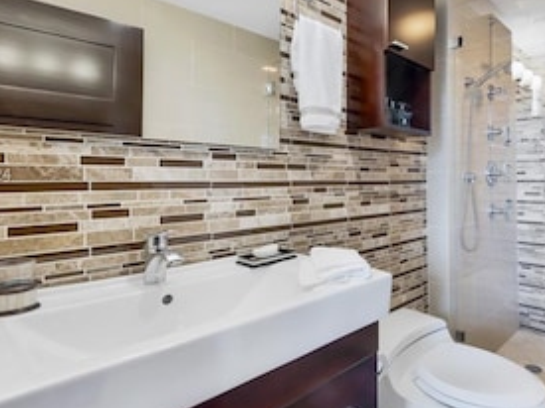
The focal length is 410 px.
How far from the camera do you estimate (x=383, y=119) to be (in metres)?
1.50

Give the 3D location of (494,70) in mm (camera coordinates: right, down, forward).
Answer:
(1300, -786, 2064)

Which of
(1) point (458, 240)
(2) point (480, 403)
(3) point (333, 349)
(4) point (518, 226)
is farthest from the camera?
(4) point (518, 226)

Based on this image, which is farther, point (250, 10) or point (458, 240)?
point (458, 240)

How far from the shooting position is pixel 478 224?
206cm

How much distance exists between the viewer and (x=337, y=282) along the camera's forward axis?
970 mm

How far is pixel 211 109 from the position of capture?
125 centimetres

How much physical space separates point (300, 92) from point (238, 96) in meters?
0.22

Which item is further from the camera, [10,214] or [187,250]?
[187,250]

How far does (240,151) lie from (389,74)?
2.33 ft

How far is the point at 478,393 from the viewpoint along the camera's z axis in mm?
1156

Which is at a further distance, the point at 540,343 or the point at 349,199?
the point at 540,343

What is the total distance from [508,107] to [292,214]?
1665 millimetres

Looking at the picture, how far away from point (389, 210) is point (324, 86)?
0.67m

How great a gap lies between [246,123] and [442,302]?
4.35 feet

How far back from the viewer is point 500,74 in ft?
6.88

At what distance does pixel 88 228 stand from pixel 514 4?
2.32 m

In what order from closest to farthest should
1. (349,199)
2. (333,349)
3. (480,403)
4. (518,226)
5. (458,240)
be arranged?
(333,349), (480,403), (349,199), (458,240), (518,226)

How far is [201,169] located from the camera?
1252 millimetres

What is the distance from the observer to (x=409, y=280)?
1865 millimetres

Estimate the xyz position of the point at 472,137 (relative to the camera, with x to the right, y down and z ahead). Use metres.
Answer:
(1.10, -0.36, 1.99)

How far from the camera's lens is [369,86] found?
1.53 m

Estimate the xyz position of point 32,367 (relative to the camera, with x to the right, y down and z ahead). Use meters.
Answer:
(-0.30, 0.22, 0.69)
